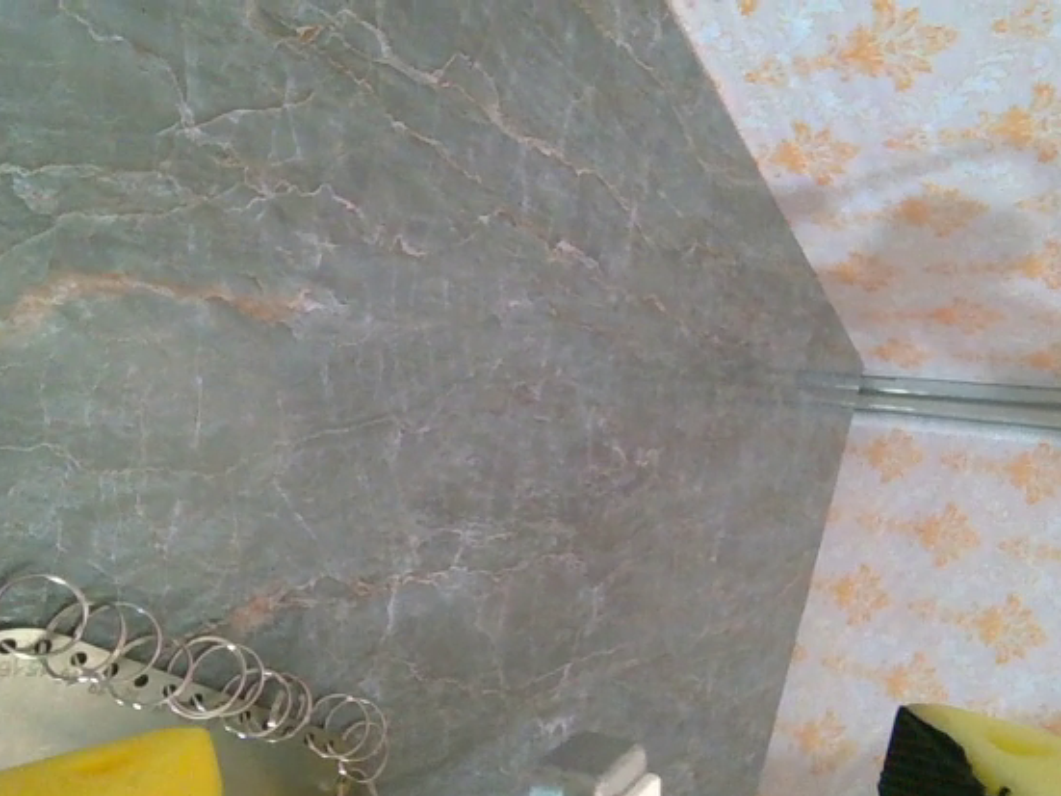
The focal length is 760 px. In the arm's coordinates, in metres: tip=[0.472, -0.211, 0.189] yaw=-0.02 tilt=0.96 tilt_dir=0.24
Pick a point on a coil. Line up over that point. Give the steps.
Coil: at (226, 685)
Where the gripper would land: (19, 514)
Offset right in the picture ≈ 0.048 m
Offset up in the picture ≈ -0.072 m
Picture right, in the arm's axes = (cos(yaw), sin(yaw)) = (cos(-0.02), sin(-0.02)) = (1.000, -0.020)
Picture up, in the arm's axes = (-sin(yaw), cos(yaw)) = (0.020, 1.000)
Move = offset right * picture right + offset up * picture up = 0.048 * (1.000, -0.020) + (-0.072) * (0.020, 1.000) = (0.047, -0.073) m
New position = tip + move = (0.472, -0.211) + (0.047, -0.073) = (0.519, -0.284) m
Distance to move = sqrt(0.047^2 + (-0.073)^2) = 0.087 m
Lined up before moving (within 0.02 m)? 0.087 >= 0.02, so no
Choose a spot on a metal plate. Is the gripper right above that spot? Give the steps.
Metal plate: at (16, 717)
Where the gripper would land: (19, 514)
Offset right in the picture ≈ -0.010 m
Offset up in the picture ≈ -0.055 m
Picture right, in the arm's axes = (cos(yaw), sin(yaw)) = (cos(-0.02), sin(-0.02)) = (1.000, -0.020)
Picture up, in the arm's axes = (-sin(yaw), cos(yaw)) = (0.020, 1.000)
Move = offset right * picture right + offset up * picture up = -0.010 * (1.000, -0.020) + (-0.055) * (0.020, 1.000) = (-0.011, -0.055) m
New position = tip + move = (0.472, -0.211) + (-0.011, -0.055) = (0.461, -0.266) m
Distance to move = sqrt((-0.011)^2 + (-0.055)^2) = 0.056 m
Lined up (within 0.02 m)? 0.056 >= 0.02, so no
